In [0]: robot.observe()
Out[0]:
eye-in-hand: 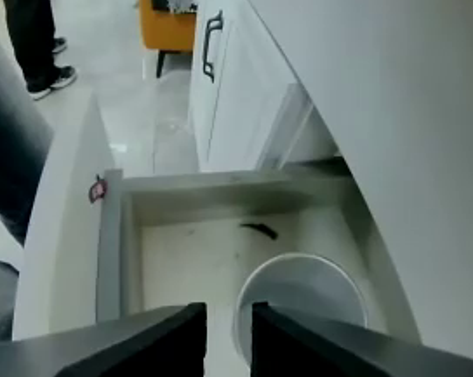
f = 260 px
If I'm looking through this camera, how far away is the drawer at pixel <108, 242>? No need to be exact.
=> Roughly 6 inches.
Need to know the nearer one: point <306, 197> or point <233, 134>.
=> Point <306, 197>.
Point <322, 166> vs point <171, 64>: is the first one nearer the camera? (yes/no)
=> Yes.
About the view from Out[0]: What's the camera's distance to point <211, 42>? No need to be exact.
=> Roughly 17 inches.
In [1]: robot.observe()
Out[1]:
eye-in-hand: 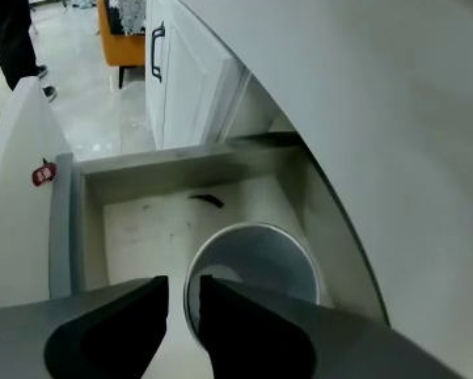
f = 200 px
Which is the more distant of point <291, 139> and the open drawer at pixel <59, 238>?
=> Point <291, 139>.
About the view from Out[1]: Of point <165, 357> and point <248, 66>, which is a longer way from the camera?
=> Point <165, 357>.
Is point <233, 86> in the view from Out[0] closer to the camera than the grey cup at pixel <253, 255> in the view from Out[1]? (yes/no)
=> No.
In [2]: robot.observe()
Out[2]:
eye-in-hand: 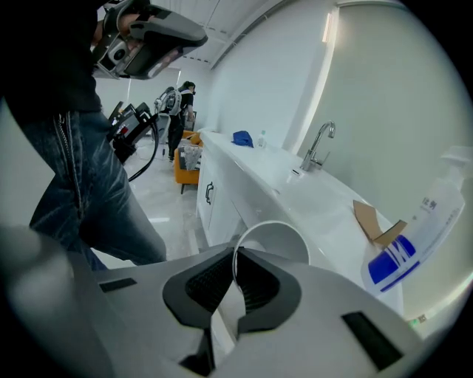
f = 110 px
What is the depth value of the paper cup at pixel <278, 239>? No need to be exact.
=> Roughly 5 inches.
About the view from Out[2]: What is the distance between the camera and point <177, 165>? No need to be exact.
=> Roughly 43 inches.
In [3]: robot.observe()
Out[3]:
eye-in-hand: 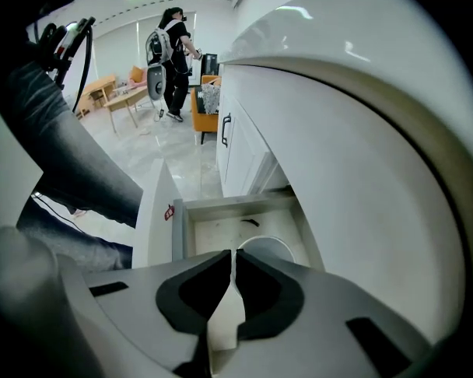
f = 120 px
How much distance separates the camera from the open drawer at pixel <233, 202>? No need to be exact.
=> Roughly 7 inches.
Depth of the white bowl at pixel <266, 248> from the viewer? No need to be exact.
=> Roughly 5 inches.
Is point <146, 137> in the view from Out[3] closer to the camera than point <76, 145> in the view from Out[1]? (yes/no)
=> No.
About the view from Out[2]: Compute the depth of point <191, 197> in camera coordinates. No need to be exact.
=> Roughly 51 inches.
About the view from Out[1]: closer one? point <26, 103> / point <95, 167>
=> Point <26, 103>.
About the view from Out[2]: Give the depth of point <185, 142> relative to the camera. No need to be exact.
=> Roughly 82 inches.
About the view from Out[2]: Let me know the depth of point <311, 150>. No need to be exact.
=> Roughly 18 inches.
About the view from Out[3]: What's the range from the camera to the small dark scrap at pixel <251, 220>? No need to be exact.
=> Roughly 9 inches.
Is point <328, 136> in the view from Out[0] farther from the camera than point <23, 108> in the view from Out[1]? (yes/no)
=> Yes.
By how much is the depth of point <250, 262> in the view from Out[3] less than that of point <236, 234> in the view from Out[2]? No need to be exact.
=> 12 inches.
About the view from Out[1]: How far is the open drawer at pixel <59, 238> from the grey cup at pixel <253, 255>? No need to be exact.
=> Roughly 5 inches.
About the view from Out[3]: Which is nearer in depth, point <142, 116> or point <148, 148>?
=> Point <148, 148>.
